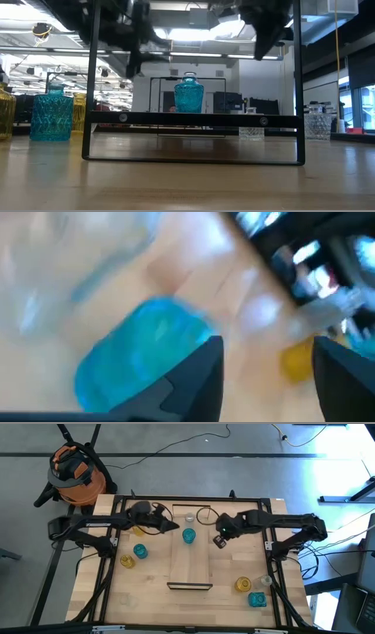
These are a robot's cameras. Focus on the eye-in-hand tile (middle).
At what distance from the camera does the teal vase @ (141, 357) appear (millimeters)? approx. 190 mm
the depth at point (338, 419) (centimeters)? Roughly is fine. approx. 8 cm
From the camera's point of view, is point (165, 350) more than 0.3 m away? no
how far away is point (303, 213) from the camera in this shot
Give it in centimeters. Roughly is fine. approx. 55 cm
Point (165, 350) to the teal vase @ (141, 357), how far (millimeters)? approx. 14 mm
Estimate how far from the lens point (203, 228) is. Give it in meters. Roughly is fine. approx. 0.53 m
